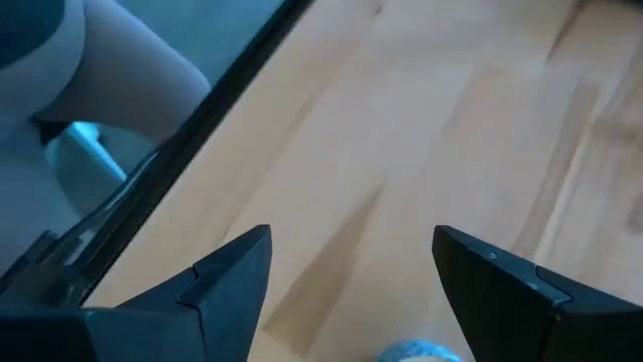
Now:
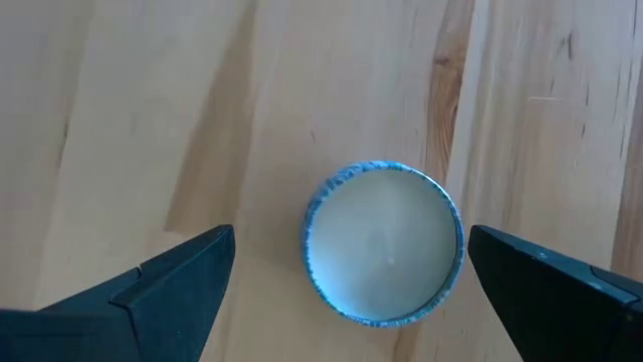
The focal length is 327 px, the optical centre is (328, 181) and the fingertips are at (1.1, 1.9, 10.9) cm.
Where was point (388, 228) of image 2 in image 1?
out of view
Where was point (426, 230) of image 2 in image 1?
out of view
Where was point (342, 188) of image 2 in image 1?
[411, 360]
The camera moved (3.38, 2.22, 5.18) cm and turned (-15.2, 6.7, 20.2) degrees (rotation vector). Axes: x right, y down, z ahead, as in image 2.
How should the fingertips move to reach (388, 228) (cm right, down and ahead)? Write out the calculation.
Same point in image 1: out of view, so can't triangulate
Estimated depth ~ 11.9 cm
Right of the camera = (x - centre x) * depth / focal length = (388 - 328) * 11.9 / 327 = 2.2 cm
Down from the camera = (y - centre y) * depth / focal length = (228 - 181) * 11.9 / 327 = 1.7 cm
Offset = (right, down, depth) - fingertips = (2.2, 1.7, 11.9) - (1.1, 1.9, 10.9) = (1.1, -0.2, 1.0) cm
If I closed now, would that point be between the fingertips? maybe
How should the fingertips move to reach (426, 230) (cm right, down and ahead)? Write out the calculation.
Same point in image 1: out of view, so can't triangulate
Estimated depth ~ 11.7 cm
Right of the camera = (x - centre x) * depth / focal length = (426 - 328) * 11.7 / 327 = 3.5 cm
Down from the camera = (y - centre y) * depth / focal length = (230 - 181) * 11.7 / 327 = 1.8 cm
Offset = (right, down, depth) - fingertips = (3.5, 1.8, 11.7) - (1.1, 1.9, 10.9) = (2.4, -0.1, 0.8) cm
If I closed now, would that point be between the fingertips? maybe
